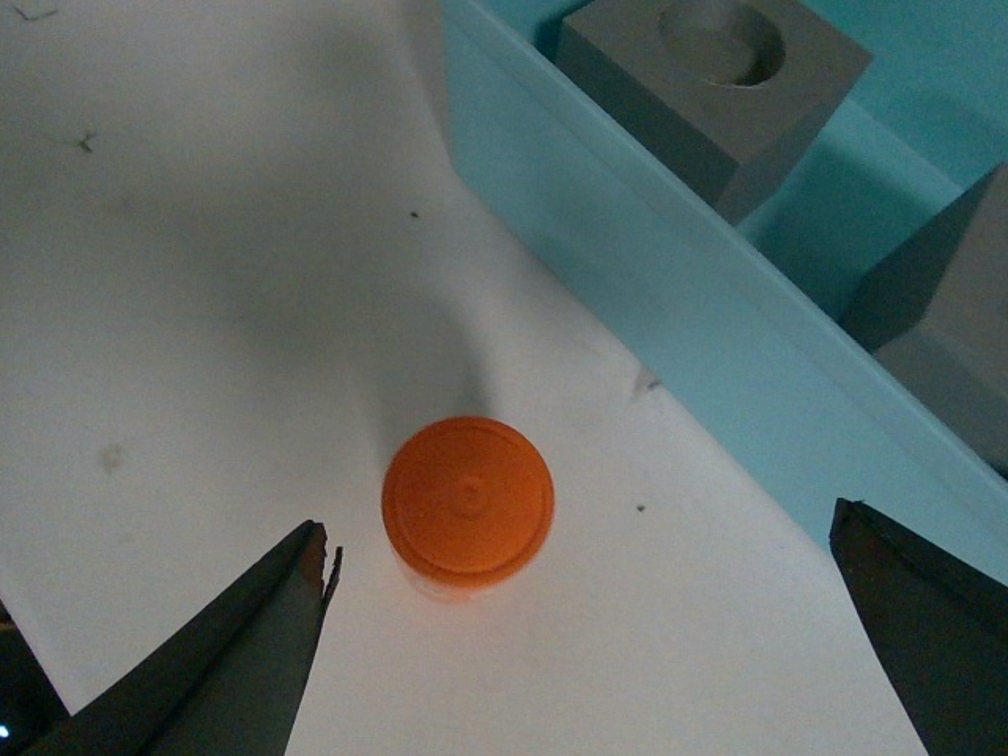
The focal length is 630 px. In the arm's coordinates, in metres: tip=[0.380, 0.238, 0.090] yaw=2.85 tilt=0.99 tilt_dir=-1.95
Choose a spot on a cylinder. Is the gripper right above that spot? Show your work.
Cylinder: at (468, 504)
Going straight down, the gripper lands at: (501, 587)
Error right in the image ~ -0.008 m
Error up in the image ~ 0.020 m
Image right, in the arm's axes = (cos(yaw), sin(yaw)) = (cos(2.85), sin(2.85)) = (-0.958, 0.287)
Image up, in the arm's axes = (-sin(yaw), cos(yaw)) = (-0.287, -0.958)
Move = error right * image right + error up * image up = -0.008 * (-0.958, 0.287) + 0.020 * (-0.287, -0.958) = (0.002, -0.021) m
Target = tip + move = (0.380, 0.238) + (0.002, -0.021) = (0.382, 0.217) m
Distance to move = sqrt(0.002**2 + (-0.021)**2) = 0.021 m
Lined up (within 0.02 m)? 0.021 >= 0.02, so no
